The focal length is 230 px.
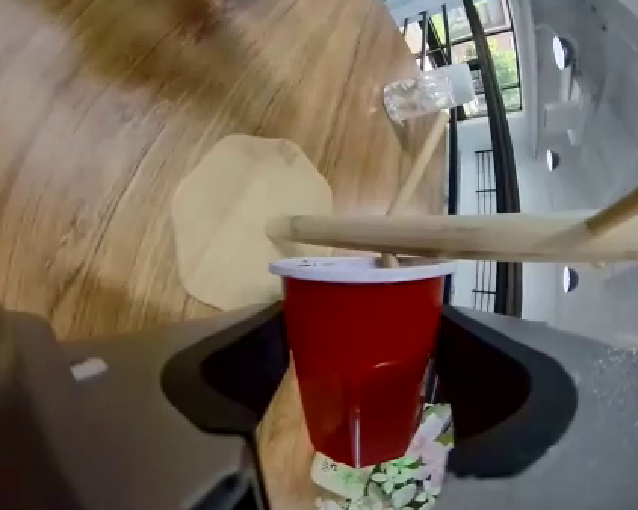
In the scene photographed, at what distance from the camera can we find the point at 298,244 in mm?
215

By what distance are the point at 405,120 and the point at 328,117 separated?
24.1 centimetres

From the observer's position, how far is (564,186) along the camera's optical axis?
3.618 metres

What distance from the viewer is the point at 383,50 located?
0.295m

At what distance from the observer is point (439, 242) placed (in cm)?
9.1

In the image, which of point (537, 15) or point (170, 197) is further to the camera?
point (537, 15)

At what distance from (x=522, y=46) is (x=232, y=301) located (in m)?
5.765

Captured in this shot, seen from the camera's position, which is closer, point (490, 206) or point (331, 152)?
point (331, 152)

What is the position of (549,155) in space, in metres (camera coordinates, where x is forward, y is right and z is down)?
(3.296, 5.355, -2.004)

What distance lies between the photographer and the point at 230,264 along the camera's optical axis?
17.4cm

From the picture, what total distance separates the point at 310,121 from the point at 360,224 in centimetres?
16.0

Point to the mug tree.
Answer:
[525,227]

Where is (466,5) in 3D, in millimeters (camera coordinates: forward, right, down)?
(734, 969, -1667)

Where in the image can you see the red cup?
(365, 353)

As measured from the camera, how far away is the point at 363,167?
0.951ft

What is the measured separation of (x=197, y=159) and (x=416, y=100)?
318 millimetres

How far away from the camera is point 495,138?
24.61 inches

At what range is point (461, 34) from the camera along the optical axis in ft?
9.122

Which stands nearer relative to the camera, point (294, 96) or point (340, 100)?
point (294, 96)
